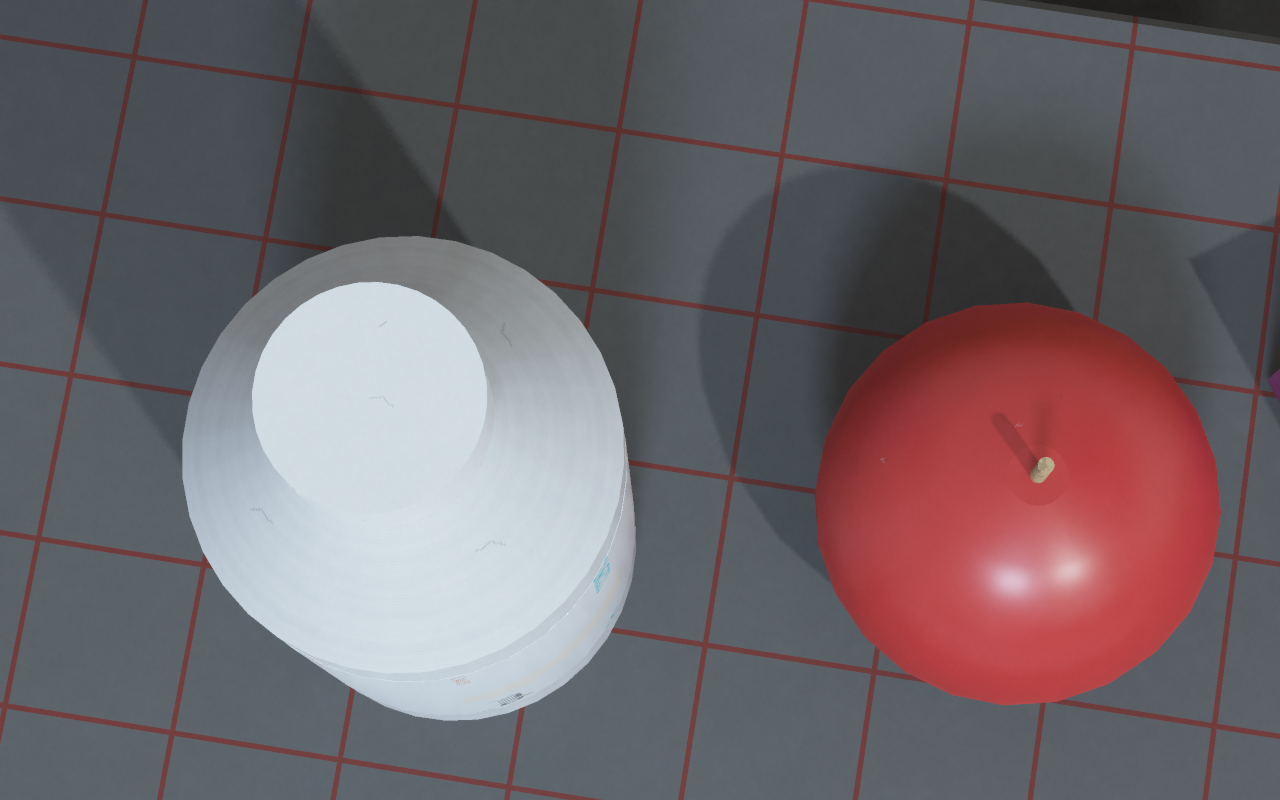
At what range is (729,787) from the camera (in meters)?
0.496

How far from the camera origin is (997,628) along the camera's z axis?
0.448 m

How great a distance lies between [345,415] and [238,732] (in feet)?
0.495

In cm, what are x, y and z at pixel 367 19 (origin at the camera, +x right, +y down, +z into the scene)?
(-5.0, -6.9, 52.2)

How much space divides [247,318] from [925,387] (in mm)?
112

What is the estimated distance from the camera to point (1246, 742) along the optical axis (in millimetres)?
496

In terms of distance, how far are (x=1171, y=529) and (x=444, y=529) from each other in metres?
0.129

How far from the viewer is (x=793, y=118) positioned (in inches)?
20.37

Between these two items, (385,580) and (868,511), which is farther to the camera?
(868,511)

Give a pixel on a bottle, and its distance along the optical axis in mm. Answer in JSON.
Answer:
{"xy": [416, 476], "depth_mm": 362}

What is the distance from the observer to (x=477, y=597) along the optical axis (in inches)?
15.45

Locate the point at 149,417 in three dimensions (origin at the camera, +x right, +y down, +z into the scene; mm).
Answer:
(-87, 3, 509)

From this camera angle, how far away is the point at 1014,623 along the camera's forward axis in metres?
0.447

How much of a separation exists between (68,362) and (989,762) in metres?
0.178

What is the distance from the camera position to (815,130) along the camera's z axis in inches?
20.35

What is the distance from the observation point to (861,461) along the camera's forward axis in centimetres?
45.6

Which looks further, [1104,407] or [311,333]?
[1104,407]

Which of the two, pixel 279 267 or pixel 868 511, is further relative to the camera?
pixel 279 267
